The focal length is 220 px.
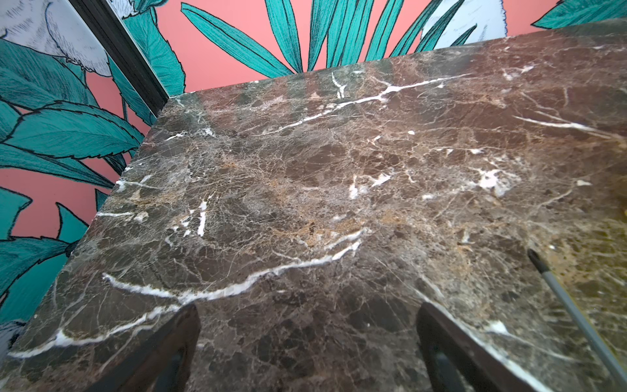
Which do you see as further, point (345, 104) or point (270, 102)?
point (270, 102)

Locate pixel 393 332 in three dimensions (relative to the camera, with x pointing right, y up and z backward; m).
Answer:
(0.052, -0.081, -0.135)

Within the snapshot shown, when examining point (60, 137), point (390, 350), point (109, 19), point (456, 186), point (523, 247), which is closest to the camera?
point (390, 350)

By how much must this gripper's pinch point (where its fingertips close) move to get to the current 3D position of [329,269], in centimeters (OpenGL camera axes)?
(1.6, -0.4, -6.8)

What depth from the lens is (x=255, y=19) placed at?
12.94 inches

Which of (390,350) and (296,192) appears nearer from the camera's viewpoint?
(390,350)

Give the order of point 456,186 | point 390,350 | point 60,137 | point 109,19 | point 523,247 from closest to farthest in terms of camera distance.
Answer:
point 390,350 < point 523,247 < point 456,186 < point 60,137 < point 109,19

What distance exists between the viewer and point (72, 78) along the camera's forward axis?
27.7 centimetres

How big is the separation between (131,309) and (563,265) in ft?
0.994

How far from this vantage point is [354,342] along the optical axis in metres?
0.134

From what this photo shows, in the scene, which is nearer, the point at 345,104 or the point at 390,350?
the point at 390,350

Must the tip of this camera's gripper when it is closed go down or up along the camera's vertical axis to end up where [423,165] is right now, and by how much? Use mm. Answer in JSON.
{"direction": "up", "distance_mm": 73}

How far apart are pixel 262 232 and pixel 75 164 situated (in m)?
0.267

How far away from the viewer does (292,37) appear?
34.7cm

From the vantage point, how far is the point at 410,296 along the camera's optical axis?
145mm

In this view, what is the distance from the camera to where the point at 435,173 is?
199 mm

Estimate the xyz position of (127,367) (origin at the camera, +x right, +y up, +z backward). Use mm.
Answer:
(-51, -47, -62)

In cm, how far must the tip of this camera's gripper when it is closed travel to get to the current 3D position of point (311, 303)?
6.1

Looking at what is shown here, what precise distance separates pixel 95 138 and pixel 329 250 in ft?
1.141

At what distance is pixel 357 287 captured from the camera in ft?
0.500

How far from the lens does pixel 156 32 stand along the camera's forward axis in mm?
336

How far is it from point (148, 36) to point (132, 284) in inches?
13.78

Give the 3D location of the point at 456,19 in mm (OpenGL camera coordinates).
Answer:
(228, 246, -336)

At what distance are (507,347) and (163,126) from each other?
0.409 meters

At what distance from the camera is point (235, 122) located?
0.965 feet

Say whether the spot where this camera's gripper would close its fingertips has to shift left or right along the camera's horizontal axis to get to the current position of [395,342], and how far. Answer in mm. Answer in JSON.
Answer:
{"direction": "right", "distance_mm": 53}

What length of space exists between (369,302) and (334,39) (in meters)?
0.358
